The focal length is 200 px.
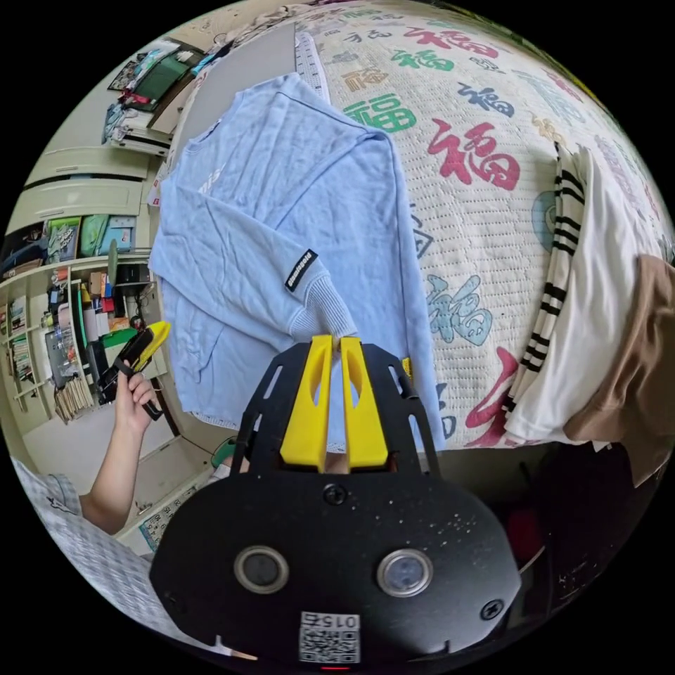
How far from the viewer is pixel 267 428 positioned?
6.7 cm

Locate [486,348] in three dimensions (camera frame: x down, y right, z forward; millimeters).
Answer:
(5, 188, 211)

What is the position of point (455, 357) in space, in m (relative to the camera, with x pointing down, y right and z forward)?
(0.017, 0.150, 0.228)

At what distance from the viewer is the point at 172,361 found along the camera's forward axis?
1.491ft

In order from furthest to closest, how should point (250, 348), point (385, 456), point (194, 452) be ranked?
1. point (194, 452)
2. point (250, 348)
3. point (385, 456)

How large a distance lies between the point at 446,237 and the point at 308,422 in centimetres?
24.8

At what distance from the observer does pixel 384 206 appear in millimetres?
208

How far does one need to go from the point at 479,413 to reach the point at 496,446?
3.11 inches

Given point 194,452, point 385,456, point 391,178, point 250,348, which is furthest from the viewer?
point 194,452

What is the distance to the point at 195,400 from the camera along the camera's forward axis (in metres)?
0.451

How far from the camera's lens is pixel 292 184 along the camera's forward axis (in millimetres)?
231

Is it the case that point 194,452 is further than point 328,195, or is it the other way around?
point 194,452

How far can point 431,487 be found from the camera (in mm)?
44

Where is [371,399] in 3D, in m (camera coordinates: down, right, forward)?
(0.023, 0.013, 0.079)

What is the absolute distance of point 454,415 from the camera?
0.801 ft

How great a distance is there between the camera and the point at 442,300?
0.217 metres

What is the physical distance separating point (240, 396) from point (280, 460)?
14.23 inches

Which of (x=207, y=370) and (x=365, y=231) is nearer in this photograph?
(x=365, y=231)

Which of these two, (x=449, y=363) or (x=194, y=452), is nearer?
(x=449, y=363)

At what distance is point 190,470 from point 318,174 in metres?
2.586

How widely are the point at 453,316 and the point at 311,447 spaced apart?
0.742ft

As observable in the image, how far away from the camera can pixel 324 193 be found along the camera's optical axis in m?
0.224

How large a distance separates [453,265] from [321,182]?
0.209 metres
